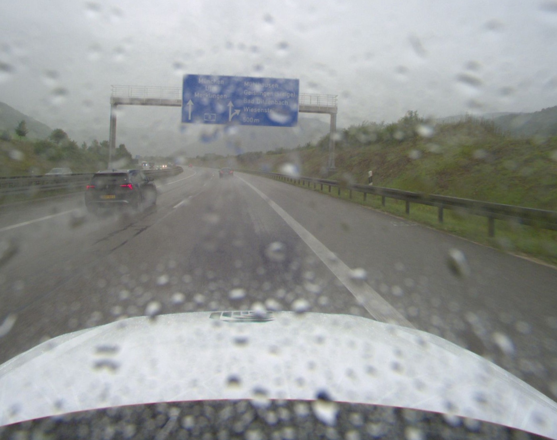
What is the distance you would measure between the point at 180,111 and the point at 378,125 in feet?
70.6

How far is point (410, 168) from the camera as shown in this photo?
2434cm

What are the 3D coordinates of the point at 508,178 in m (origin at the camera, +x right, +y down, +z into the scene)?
(8.23, -1.58, 14.98)

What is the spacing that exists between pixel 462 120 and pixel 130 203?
81.6 feet

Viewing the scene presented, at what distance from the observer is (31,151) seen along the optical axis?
71711 millimetres

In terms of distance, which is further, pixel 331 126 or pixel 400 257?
pixel 331 126

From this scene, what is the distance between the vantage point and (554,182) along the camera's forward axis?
506 inches

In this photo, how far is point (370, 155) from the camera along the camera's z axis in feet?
116

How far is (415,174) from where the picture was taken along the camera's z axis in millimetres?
22376

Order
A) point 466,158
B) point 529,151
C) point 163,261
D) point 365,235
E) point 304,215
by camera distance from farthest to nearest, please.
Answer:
1. point 304,215
2. point 466,158
3. point 529,151
4. point 365,235
5. point 163,261

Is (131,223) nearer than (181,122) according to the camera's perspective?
Yes

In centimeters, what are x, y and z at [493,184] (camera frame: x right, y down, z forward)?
(783, -139, 1520)

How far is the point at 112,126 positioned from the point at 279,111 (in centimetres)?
1574

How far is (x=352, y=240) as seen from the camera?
26.3 ft

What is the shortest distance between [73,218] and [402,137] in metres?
28.7

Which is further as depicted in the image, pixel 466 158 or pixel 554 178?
pixel 466 158

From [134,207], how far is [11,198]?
9797mm

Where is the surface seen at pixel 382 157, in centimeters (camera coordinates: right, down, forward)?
(824, -510, 3206)

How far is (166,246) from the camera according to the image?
25.1 feet

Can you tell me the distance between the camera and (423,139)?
30032 mm

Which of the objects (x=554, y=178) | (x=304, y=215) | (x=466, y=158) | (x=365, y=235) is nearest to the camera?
(x=365, y=235)

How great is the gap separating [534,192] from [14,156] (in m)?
74.9

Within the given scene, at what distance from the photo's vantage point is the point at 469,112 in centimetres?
2817
